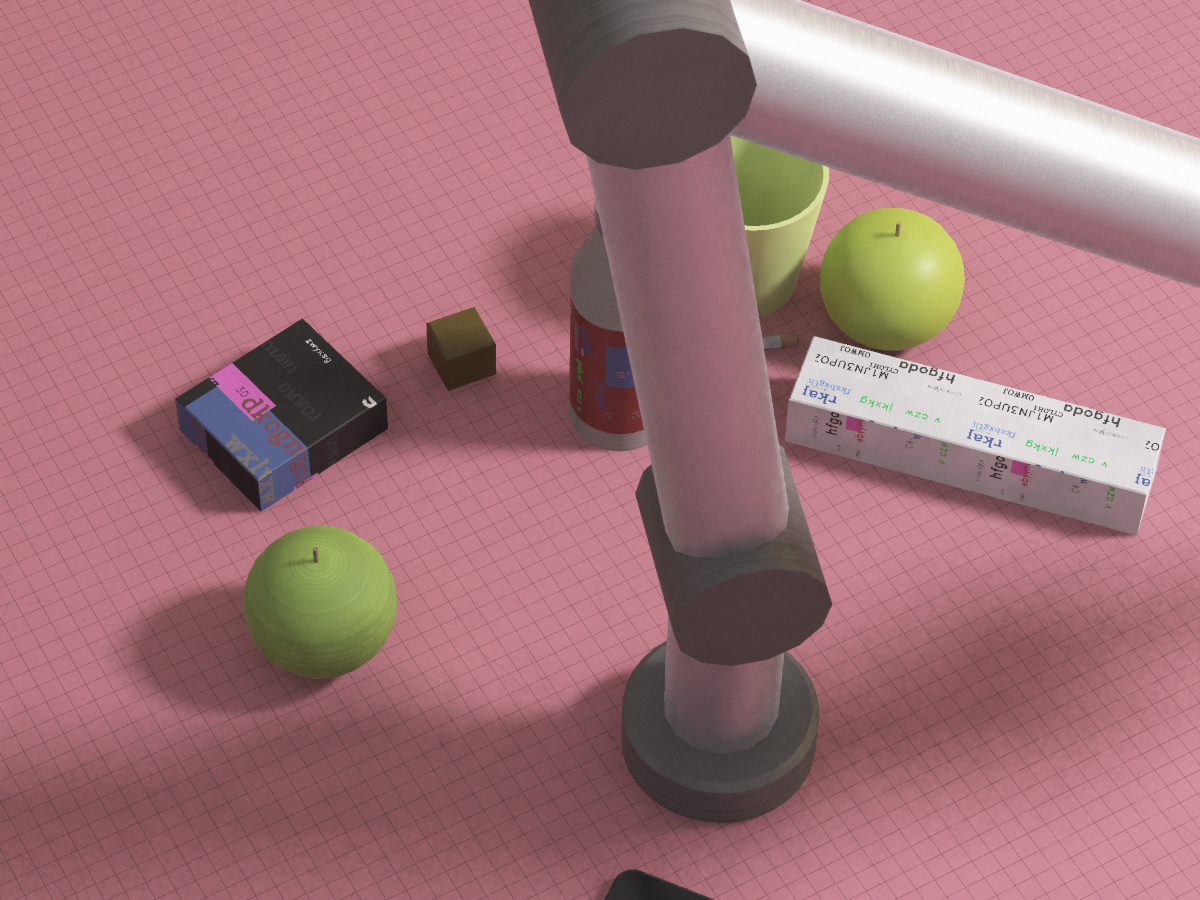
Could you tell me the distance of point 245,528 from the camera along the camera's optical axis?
69.76 inches

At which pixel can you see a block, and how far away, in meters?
(461, 348), 1.811 meters

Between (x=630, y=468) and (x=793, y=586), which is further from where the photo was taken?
(x=630, y=468)

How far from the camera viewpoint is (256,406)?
5.858 ft

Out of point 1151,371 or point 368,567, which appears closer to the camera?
point 368,567

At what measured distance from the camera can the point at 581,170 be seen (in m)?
1.927

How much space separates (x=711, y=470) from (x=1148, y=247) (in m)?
0.225

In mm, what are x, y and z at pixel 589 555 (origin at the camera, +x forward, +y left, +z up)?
(1764, 5, -55)

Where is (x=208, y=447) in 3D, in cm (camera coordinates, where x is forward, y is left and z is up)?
(178.8, 20.5, 0.1)

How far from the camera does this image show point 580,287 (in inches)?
67.68

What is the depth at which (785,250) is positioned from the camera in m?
1.811

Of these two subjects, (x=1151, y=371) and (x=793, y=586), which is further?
(x=1151, y=371)

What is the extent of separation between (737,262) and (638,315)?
1.85 inches

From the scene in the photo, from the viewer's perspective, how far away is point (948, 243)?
5.959ft

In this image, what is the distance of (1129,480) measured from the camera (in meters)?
1.752

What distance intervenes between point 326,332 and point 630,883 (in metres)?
0.384

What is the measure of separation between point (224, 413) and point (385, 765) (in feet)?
0.721

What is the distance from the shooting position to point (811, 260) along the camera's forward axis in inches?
74.34
